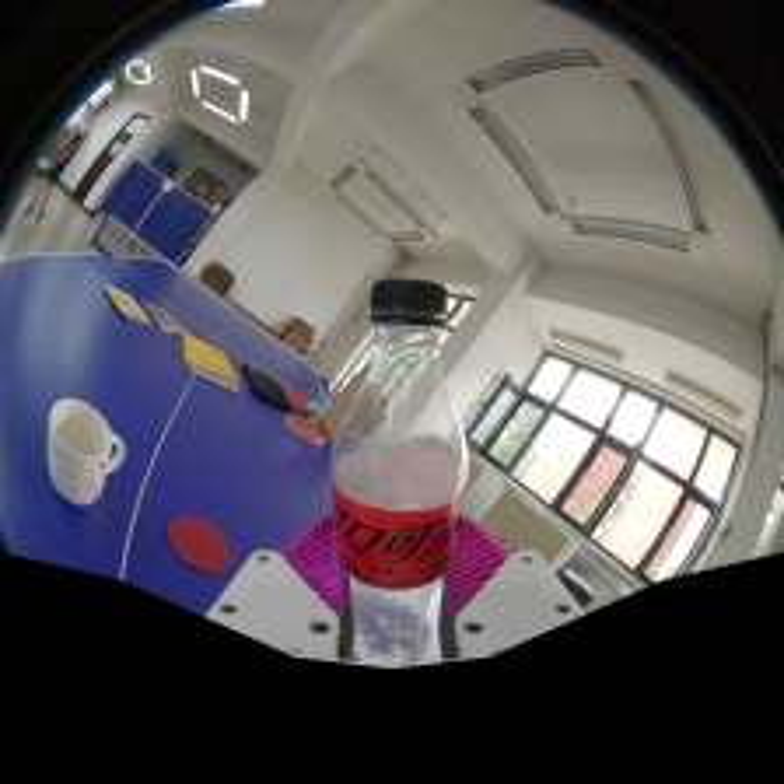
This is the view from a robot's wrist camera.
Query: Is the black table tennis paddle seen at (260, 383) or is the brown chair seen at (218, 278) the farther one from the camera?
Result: The brown chair.
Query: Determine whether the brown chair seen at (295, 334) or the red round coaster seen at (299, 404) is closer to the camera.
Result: The red round coaster.
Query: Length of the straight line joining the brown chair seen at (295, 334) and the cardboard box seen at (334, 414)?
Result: About 537.5 centimetres.
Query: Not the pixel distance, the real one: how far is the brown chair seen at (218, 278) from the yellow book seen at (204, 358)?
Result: About 523.7 centimetres.
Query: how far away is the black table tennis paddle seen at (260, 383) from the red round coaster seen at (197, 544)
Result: About 84.1 centimetres.
